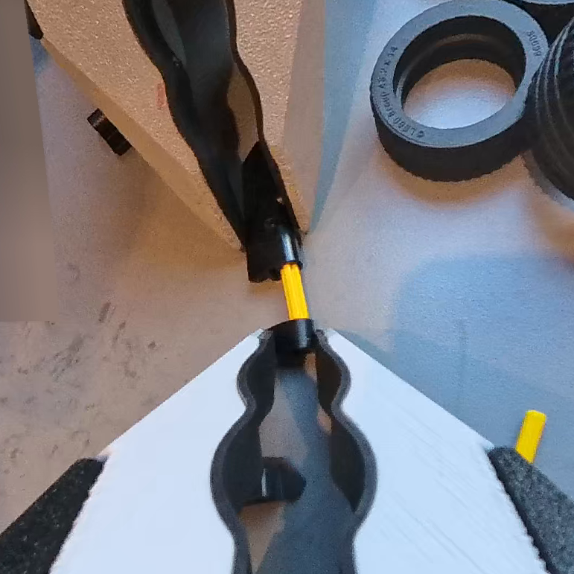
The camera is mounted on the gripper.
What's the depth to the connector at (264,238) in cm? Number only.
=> 16.3
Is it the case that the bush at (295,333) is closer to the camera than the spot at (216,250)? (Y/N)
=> Y.
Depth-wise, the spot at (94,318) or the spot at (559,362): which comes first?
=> spot at (559,362)
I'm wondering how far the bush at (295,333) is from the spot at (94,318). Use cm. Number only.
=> 6.6
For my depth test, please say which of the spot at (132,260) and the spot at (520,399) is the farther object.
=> spot at (132,260)
